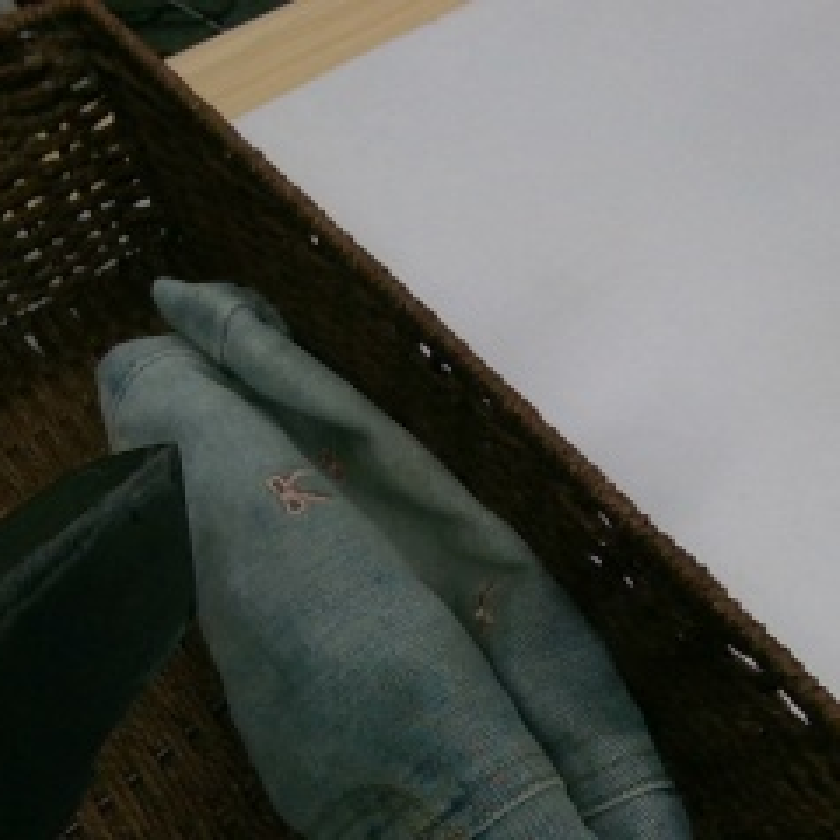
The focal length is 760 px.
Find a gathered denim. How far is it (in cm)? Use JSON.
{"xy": [439, 715], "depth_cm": 18.7}
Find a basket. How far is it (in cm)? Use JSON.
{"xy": [75, 180], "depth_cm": 29.2}
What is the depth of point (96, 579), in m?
0.066
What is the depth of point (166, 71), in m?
0.232
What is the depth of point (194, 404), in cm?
23.6
